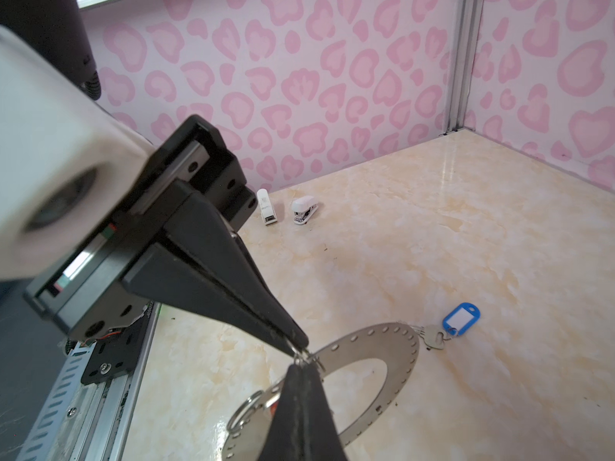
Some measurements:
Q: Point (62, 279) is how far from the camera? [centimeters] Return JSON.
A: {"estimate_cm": 9.9}
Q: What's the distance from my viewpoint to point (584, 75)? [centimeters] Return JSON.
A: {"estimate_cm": 41.4}
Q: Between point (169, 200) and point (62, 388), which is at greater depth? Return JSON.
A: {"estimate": "point (62, 388)"}
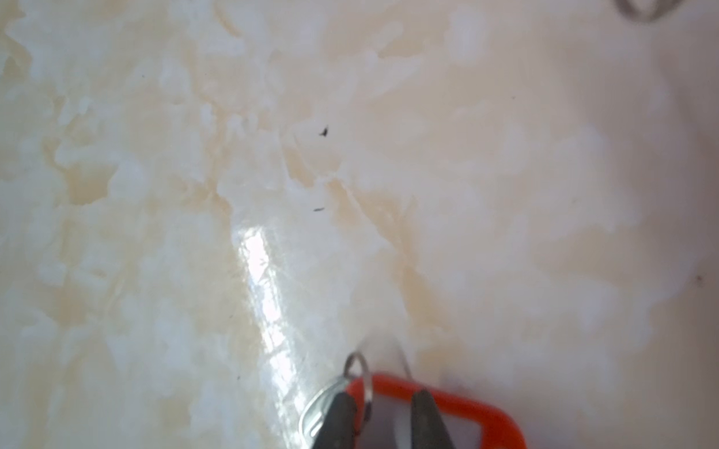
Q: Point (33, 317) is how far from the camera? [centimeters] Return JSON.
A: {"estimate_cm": 13.7}
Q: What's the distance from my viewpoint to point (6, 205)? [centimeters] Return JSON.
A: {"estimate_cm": 14.7}
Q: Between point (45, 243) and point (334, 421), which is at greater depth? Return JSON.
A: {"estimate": "point (45, 243)"}
